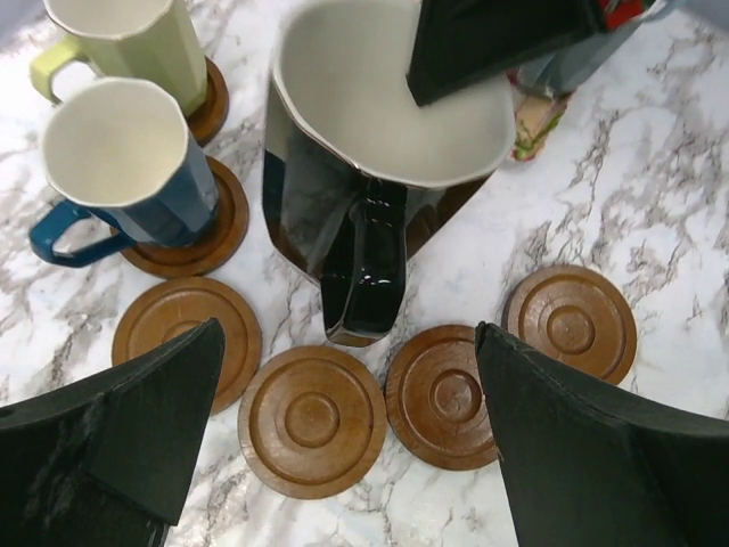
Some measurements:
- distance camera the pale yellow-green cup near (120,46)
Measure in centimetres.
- That's 27.7 cm.
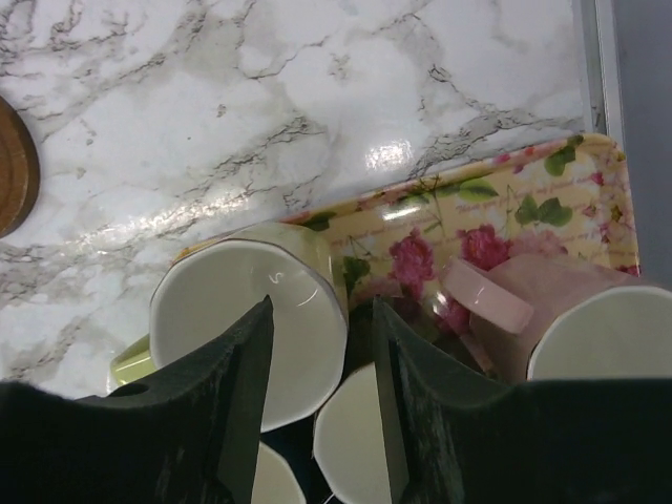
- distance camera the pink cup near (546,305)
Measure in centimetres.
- That's 17.4 cm.
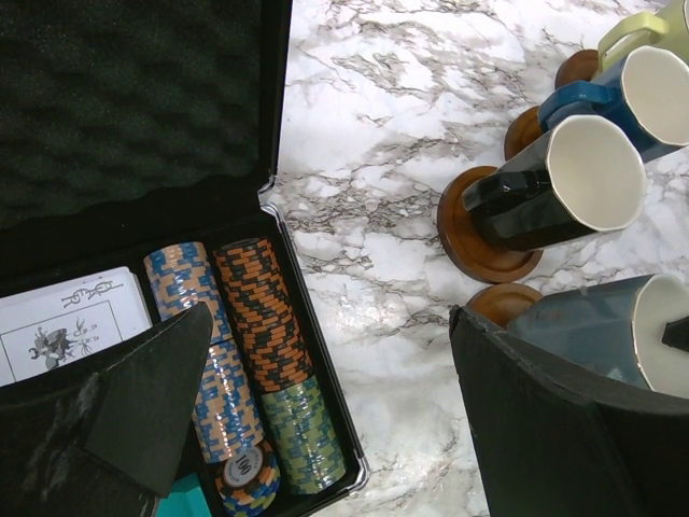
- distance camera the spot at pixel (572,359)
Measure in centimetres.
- That's 26.0 cm.
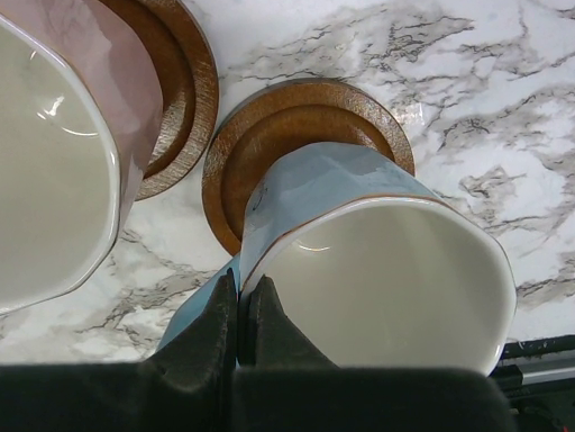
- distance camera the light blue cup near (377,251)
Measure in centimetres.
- That's 20.7 cm.
